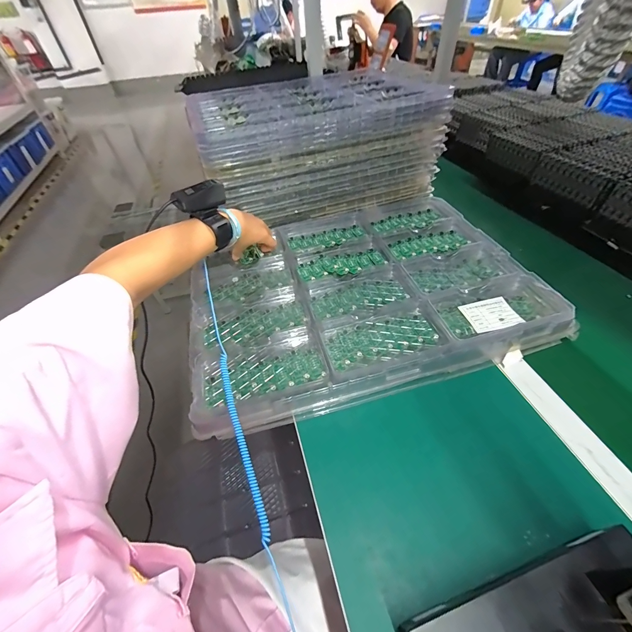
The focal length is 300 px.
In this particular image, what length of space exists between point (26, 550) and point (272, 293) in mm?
391

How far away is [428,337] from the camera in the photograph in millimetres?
439

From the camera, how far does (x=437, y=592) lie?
0.265m

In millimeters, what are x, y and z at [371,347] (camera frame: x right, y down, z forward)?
(81, 46, 434)

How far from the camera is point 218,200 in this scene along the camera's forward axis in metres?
0.427

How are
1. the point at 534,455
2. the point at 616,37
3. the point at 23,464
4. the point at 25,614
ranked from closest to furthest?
the point at 25,614
the point at 23,464
the point at 534,455
the point at 616,37

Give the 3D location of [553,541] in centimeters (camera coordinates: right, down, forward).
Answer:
(23.0, 21.8, 28.7)

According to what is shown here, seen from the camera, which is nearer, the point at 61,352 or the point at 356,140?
the point at 61,352

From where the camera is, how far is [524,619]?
0.222m

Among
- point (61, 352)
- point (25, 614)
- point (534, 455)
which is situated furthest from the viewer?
point (534, 455)

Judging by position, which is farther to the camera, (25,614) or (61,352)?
(61,352)

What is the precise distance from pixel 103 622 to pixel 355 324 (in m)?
0.382

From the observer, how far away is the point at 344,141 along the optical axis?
62.2 centimetres

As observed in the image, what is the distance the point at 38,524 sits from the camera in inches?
6.75

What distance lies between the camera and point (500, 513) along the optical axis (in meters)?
0.314

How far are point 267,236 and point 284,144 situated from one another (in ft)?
0.649

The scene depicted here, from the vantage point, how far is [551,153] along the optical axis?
683 mm

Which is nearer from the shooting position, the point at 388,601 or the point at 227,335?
the point at 388,601

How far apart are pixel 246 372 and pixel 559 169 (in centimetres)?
80.9

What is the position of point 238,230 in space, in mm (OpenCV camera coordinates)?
(-125, -137, 478)

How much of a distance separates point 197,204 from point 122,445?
0.994 feet

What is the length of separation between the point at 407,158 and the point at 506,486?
67.4 centimetres

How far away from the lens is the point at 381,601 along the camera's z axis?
0.271 m
